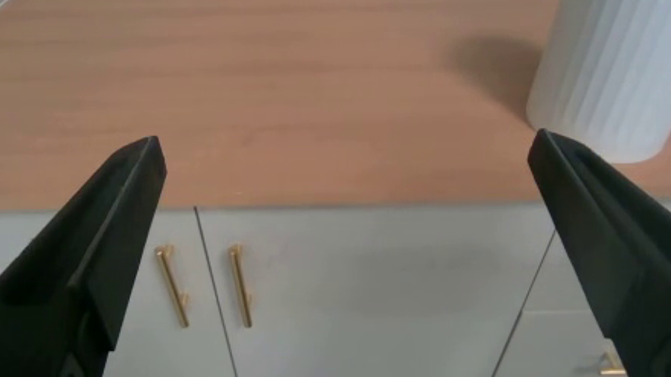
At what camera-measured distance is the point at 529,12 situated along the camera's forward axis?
32.97 inches

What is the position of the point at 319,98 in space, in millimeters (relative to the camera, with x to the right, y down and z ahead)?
(-21, -114, 628)

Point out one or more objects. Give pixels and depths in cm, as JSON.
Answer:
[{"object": "holder", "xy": [642, 37], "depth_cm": 44.9}]

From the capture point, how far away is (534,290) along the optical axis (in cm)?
65.3

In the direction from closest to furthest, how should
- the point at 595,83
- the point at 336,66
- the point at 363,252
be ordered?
the point at 595,83
the point at 363,252
the point at 336,66

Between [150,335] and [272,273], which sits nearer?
[272,273]

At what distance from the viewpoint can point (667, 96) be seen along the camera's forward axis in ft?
1.587

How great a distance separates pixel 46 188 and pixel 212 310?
0.263 m

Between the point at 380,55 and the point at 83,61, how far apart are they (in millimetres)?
433

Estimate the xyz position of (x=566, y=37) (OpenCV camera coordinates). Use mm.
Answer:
(229, -150, 501)

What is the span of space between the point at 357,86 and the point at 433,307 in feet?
1.008

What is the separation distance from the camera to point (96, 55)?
0.719 meters

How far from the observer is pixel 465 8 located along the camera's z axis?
33.89 inches

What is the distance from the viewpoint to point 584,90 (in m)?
0.506

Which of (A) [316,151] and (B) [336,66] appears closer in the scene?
(A) [316,151]

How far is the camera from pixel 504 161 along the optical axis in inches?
20.97

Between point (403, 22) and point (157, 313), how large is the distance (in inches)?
22.83

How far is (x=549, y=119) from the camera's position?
55.0cm
